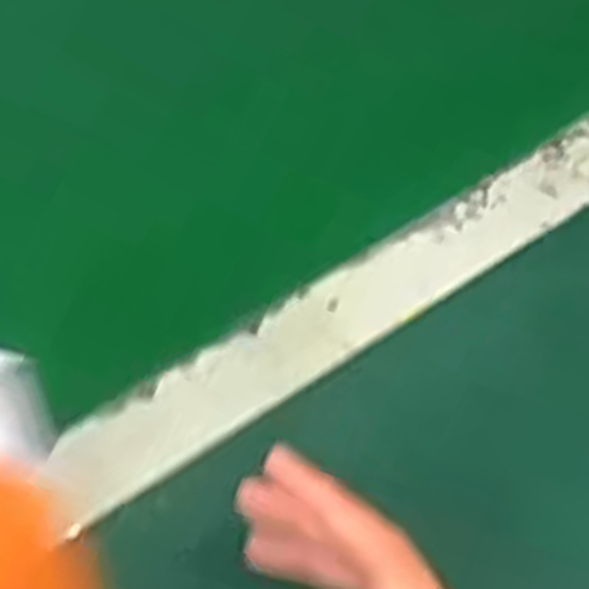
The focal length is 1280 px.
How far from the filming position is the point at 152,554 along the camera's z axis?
0.494 metres

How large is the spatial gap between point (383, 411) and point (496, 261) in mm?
86

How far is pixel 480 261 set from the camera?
575 mm

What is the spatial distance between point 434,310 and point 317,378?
0.059 m

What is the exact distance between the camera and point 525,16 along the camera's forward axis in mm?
851

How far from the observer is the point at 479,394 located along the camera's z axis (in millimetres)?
554

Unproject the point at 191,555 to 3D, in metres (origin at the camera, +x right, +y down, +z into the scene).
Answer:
(-0.039, 0.100, 0.496)

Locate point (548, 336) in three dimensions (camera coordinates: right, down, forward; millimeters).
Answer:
(110, 18, 552)

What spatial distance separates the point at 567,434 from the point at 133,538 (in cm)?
19.2

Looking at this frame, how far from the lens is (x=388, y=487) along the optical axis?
1.852 ft

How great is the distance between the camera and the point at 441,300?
56.2cm

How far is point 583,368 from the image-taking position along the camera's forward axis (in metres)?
0.550

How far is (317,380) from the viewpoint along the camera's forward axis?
548mm

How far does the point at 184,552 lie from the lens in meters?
0.498

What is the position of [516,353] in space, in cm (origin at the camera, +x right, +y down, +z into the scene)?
(9.5, 2.5, 54.9)
